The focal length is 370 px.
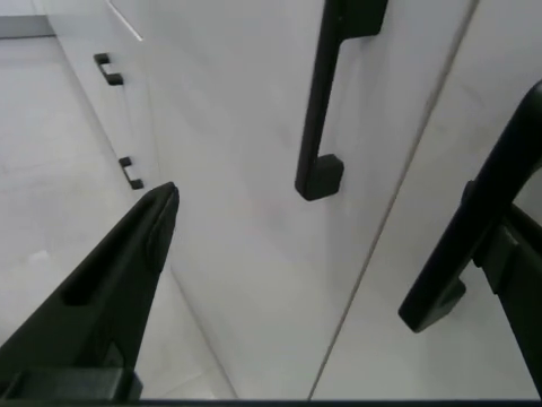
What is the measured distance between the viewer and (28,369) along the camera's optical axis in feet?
0.210

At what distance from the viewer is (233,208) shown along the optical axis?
320 millimetres

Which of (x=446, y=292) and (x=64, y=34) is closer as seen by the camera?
(x=446, y=292)

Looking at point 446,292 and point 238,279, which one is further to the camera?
point 238,279

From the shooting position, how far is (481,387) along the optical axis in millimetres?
136

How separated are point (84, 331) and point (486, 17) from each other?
12.5 centimetres

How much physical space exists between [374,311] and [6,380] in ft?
0.507

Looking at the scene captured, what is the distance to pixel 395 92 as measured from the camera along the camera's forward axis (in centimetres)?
13.5

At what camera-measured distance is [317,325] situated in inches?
9.55

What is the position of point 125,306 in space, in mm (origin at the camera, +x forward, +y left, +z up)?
(87, 33, -24)

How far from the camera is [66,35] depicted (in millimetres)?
1169

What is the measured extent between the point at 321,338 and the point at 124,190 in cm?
88.2

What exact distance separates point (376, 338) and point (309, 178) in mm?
91

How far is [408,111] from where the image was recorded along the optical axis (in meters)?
0.133

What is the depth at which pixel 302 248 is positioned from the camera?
0.762 feet

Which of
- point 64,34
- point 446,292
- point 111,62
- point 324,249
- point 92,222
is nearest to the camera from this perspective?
point 446,292

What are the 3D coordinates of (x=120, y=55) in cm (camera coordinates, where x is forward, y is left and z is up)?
(56.5, 22.4, 22.0)

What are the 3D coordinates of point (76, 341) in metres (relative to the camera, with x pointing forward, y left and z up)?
(0.069, 0.035, -0.025)

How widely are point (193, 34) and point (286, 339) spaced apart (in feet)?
0.826

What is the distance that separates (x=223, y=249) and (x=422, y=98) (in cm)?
28.7

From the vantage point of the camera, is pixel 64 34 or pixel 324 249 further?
pixel 64 34

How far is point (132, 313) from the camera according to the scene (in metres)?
0.090

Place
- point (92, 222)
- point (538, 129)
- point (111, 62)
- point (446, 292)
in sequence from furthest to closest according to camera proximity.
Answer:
point (92, 222) > point (111, 62) > point (446, 292) > point (538, 129)
